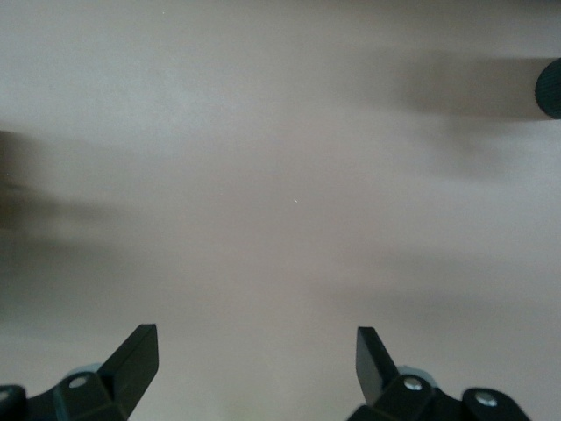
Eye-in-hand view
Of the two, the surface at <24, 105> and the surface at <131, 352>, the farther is the surface at <24, 105>.
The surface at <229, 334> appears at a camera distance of 631mm.
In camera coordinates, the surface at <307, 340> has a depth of 626mm.
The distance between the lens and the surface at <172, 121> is 576mm.
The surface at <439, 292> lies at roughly 601mm from the camera.
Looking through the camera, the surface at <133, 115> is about 577mm away.
